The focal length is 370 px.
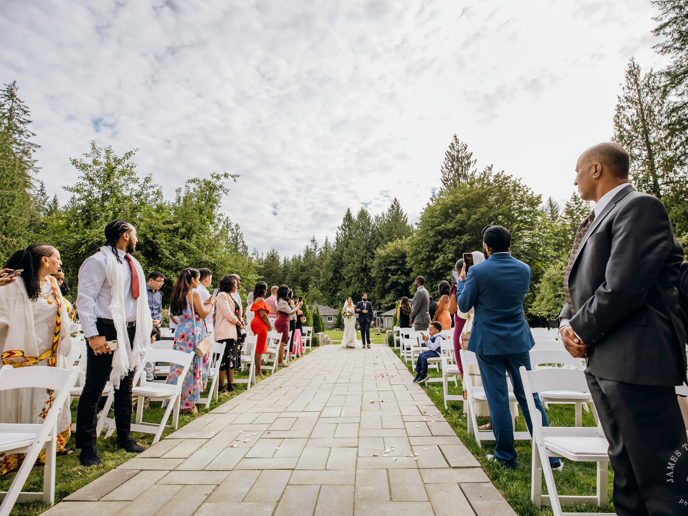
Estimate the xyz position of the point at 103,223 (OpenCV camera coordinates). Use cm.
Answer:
(-942, -135, 1487)

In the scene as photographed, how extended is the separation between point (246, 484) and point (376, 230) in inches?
1704

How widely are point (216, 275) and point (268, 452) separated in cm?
1460

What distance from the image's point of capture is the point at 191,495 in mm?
2545

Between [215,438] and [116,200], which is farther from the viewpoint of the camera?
[116,200]

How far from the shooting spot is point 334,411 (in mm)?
4960

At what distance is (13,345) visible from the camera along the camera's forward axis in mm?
3032

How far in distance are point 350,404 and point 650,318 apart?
449cm

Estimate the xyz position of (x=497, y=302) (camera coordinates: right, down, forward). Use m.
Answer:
(1.29, 0.38, 3.05)

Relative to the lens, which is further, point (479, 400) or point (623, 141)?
point (623, 141)

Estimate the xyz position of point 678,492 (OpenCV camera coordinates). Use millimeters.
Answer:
(1228, 861, 1311)

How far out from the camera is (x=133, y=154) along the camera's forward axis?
16.6 meters

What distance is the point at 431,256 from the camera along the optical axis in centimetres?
2666

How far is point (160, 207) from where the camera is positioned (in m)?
17.1

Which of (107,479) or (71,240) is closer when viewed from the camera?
(107,479)

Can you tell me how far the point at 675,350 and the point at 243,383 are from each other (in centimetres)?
676

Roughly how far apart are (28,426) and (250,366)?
166 inches

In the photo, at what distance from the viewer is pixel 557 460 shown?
287 centimetres

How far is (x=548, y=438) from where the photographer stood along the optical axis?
220 centimetres

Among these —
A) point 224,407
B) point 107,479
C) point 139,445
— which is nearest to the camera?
point 107,479

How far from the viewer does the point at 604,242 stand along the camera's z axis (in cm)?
160

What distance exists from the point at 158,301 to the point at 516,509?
21.4 ft

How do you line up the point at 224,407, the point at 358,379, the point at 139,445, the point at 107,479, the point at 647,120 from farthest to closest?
1. the point at 647,120
2. the point at 358,379
3. the point at 224,407
4. the point at 139,445
5. the point at 107,479
